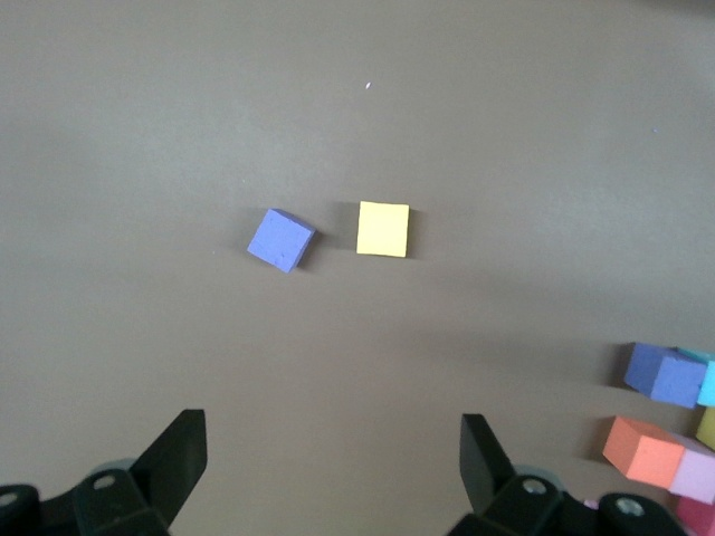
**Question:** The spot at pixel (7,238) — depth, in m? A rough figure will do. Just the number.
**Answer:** 0.61

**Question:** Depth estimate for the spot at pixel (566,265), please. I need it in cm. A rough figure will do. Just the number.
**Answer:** 59

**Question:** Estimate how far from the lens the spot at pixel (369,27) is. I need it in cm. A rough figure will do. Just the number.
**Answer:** 56

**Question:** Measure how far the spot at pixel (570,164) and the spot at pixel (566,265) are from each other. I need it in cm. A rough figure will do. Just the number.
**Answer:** 13

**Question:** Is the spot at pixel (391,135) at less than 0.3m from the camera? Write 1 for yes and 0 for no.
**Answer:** 0

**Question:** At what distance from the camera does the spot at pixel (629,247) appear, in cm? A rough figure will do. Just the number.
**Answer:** 58

